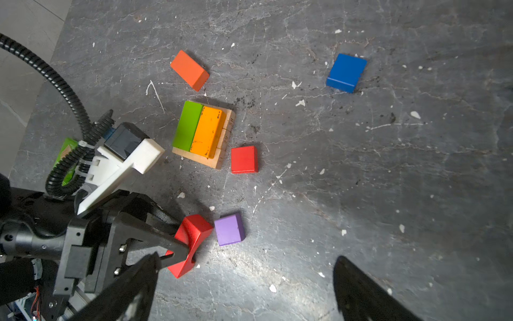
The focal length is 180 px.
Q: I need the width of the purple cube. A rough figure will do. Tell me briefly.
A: Probably around 3 cm.
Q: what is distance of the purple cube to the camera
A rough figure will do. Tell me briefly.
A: The depth is 21 cm.
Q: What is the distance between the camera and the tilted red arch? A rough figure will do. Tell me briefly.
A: Close to 21 cm.
